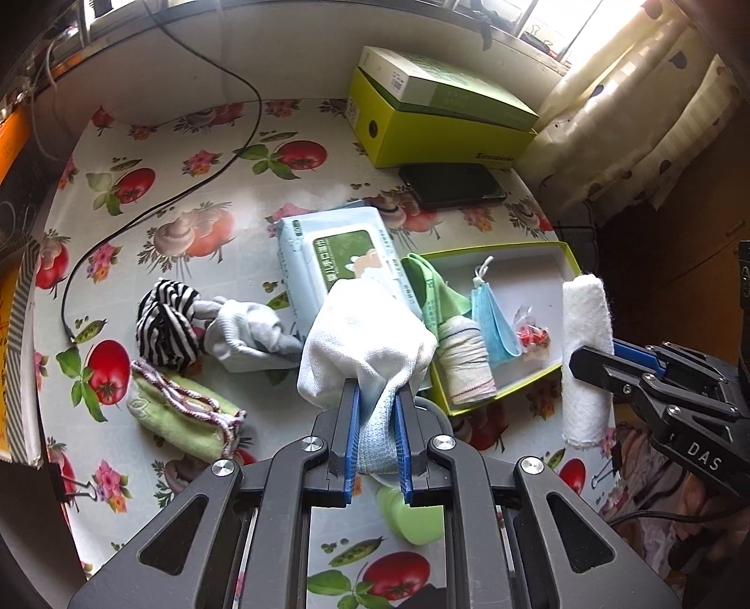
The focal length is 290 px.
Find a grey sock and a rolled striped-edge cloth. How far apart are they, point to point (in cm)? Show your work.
Grey sock: at (249, 335), depth ≈ 20.5 cm
Rolled striped-edge cloth: at (467, 361), depth ≈ 24.0 cm
Difference across the image ≈ 17.8 cm
Depth difference = 24.0 - 20.5 = 3.5 cm
Straight-line distance = √(difference across the image² + depth difference²) = √(17.8² + 3.5²) = 18.1 cm
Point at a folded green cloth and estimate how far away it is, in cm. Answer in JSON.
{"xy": [183, 417], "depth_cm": 18.2}
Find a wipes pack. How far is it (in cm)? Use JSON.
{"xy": [338, 253], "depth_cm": 22.2}
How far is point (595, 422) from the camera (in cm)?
12.1
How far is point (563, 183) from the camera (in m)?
0.45
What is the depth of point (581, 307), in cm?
12.6
